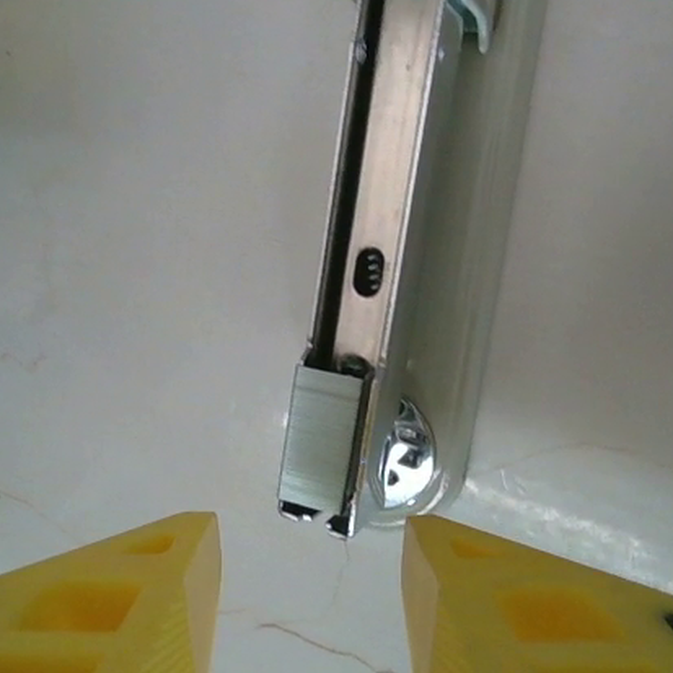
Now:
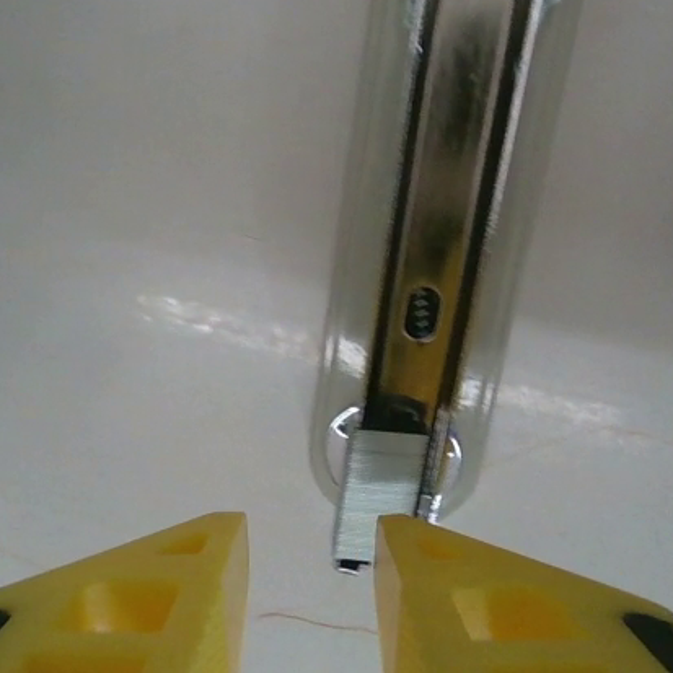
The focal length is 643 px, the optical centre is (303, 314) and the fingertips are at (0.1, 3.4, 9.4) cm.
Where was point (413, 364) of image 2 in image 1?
[360, 321]
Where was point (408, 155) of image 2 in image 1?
[356, 139]
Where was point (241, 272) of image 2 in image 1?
[267, 272]
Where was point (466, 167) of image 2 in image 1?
[403, 144]
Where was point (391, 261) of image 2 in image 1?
[344, 226]
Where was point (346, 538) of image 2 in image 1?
[288, 479]
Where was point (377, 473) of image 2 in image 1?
[317, 413]
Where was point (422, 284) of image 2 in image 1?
[370, 247]
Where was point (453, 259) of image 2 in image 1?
[395, 224]
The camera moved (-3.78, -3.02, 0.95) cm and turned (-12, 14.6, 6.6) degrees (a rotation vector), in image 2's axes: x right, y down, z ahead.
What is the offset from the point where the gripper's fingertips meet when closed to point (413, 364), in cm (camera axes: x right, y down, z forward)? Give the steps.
In image 1: (360, 321)
Lens distortion: small
Without the rotation = (360, 321) rotated by (12, -14.6, -6.6) degrees = (187, 186)
Disparity in x = 187 - 413 = -226 px
Pixels from centre = 187 - 303 = -116 px
Depth = (focal length · move right - pixels from centre · move ahead) / disparity = (643 · (-3.78) - (-116) · 0.95) / (-226) = (-2430.54 - (-110.2)) / (-226) = -2320.34 / (-226) = 10.3 cm
Right of the camera = (x - centre x) · depth / focal length = (413 - 303) · 10.3 / 643 = 1.8 cm
Down from the camera = (y - centre y) · depth / focal length = (364 - 314) · 10.3 / 643 = 0.8 cm
Offset = (right, down, depth) - fingertips = (1.8, 0.8, 10.3) - (0.1, 3.4, 9.4) = (1.7, -2.6, 0.9) cm
Between the fingers? no
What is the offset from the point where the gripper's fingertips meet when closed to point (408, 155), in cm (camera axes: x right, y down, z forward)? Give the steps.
In image 1: (356, 139)
Lens distortion: small
Without the rotation = (356, 139) rotated by (12, -14.6, -6.6) degrees = (157, -17)
Disparity in x = 157 - 408 = -251 px
Pixels from centre = 157 - 303 = -146 px
Depth = (focal length · move right - pixels from centre · move ahead) / disparity = (643 · (-3.78) - (-146) · 0.95) / (-251) = (-2430.54 - (-138.7)) / (-251) = -2291.84 / (-251) = 9.1 cm
Right of the camera = (x - centre x) · depth / focal length = (408 - 303) · 9.1 / 643 = 1.5 cm
Down from the camera = (y - centre y) · depth / focal length = (155 - 314) · 9.1 / 643 = -2.3 cm
Offset = (right, down, depth) - fingertips = (1.5, -2.3, 9.1) - (0.1, 3.4, 9.4) = (1.4, -5.7, -0.3) cm
Between the fingers? no
